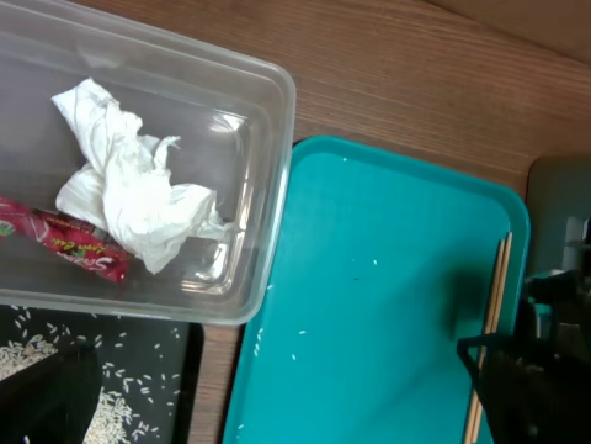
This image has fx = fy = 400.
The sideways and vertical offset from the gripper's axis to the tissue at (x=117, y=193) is 5.2 inches to the left and 1.5 inches down.
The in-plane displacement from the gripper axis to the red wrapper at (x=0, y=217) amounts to 8.8 inches to the left and 2.2 inches down.
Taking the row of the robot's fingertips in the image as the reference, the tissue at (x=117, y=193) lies above it.
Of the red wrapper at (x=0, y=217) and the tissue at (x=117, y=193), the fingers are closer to the tissue.
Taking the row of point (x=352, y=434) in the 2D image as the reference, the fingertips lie above it.
